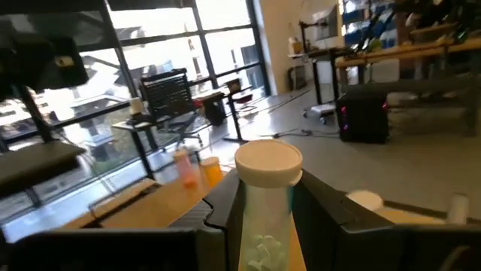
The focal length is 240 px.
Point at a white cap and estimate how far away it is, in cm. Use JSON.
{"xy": [267, 158], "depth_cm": 9.0}
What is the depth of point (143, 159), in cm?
257.5
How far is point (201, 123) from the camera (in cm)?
407.1
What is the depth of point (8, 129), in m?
2.73
